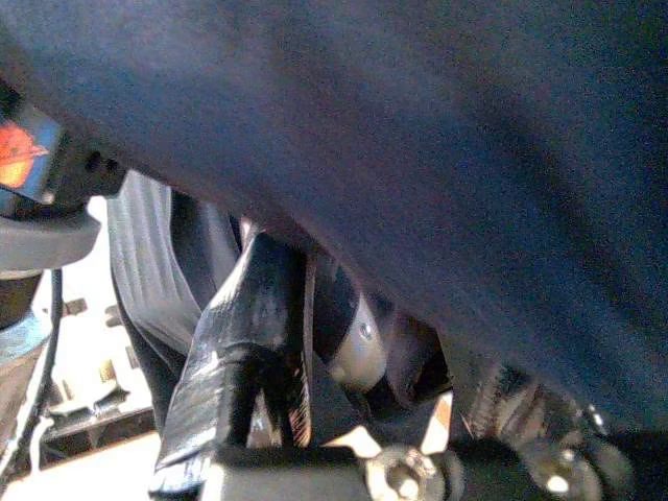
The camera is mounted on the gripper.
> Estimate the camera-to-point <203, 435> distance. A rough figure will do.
0.07 m
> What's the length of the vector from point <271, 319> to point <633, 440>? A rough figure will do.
0.06 m
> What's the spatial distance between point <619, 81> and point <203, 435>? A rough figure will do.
0.09 m
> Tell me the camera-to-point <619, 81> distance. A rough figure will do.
0.07 m
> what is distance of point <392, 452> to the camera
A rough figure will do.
0.06 m
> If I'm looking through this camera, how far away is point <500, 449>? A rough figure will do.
0.06 m
